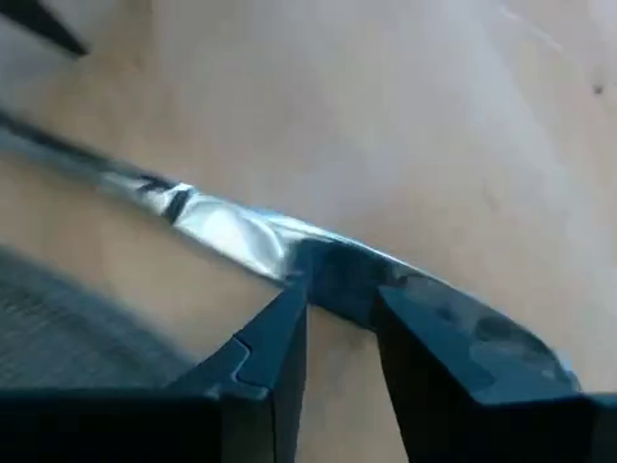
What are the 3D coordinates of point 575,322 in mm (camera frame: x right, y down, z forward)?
(63, 22, 99)

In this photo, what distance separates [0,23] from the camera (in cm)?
12.6

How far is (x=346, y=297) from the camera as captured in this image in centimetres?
10.2

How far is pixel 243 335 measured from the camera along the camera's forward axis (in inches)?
2.94

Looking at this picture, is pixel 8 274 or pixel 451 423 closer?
pixel 451 423

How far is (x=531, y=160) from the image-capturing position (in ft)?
0.350

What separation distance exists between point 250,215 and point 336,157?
27mm

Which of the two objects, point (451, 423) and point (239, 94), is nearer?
point (451, 423)

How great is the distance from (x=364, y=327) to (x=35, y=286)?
8.5cm

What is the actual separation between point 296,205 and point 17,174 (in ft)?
0.255

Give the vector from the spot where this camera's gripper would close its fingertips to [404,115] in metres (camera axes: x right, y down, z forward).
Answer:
(0.015, -0.050, 0.002)

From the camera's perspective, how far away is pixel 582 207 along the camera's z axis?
0.104 metres

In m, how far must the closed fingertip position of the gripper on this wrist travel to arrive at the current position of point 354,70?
0.063

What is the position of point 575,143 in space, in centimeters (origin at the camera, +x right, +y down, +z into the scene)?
(7.0, -2.3, 10.9)

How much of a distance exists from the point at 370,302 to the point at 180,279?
0.158ft

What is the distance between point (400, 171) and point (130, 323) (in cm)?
7.8

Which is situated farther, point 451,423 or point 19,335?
point 19,335

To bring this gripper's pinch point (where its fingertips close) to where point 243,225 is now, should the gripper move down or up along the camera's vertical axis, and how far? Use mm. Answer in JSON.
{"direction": "up", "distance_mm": 20}

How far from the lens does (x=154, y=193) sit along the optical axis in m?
0.110

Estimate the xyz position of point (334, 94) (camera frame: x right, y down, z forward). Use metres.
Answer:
(0.007, -0.037, 0.113)

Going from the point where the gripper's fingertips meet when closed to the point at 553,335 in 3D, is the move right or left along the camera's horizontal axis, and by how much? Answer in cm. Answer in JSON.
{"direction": "right", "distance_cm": 4.8}

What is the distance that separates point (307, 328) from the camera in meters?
0.101

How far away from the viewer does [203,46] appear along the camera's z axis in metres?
0.118

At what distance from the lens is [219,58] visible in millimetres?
117
